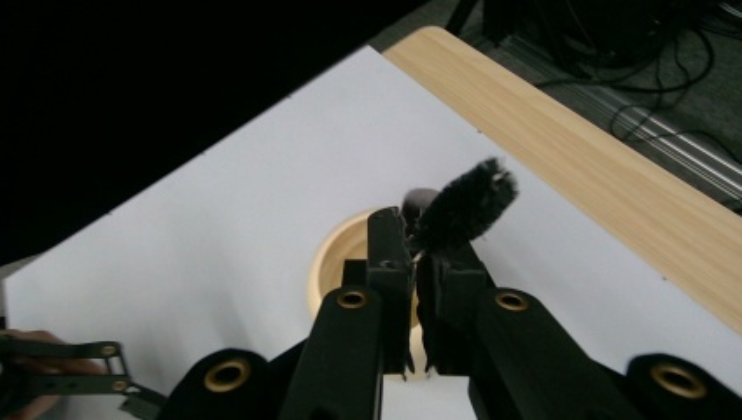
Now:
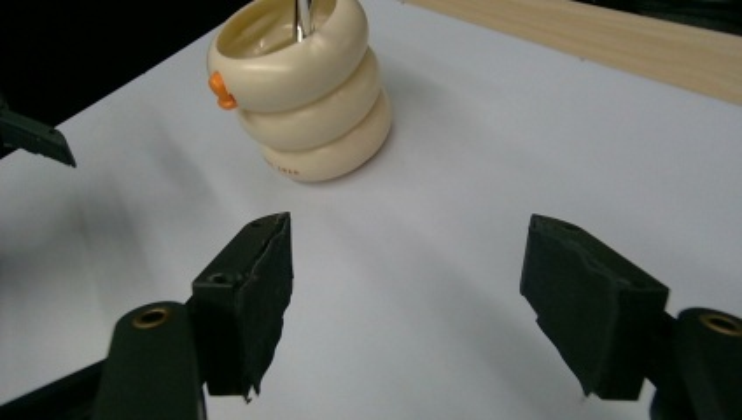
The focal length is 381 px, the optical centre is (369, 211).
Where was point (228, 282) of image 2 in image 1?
on the gripper
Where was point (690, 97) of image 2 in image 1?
out of view
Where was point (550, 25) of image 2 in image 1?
[631, 209]
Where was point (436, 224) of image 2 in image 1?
out of view
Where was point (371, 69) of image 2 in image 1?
hidden
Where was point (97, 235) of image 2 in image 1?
[171, 368]
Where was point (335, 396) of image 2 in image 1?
out of view
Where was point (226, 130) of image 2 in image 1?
[295, 269]
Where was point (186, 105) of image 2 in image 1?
[251, 218]
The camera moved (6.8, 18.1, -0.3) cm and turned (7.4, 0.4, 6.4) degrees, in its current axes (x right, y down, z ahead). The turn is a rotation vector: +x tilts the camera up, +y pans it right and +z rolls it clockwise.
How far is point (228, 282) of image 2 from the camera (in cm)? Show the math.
Same point in image 1: it moves with the camera, so can't triangulate
Estimated depth ≈ 6.9 cm
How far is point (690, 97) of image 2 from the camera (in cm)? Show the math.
Same point in image 1: out of view, so can't triangulate
Estimated depth ≈ 22.8 cm
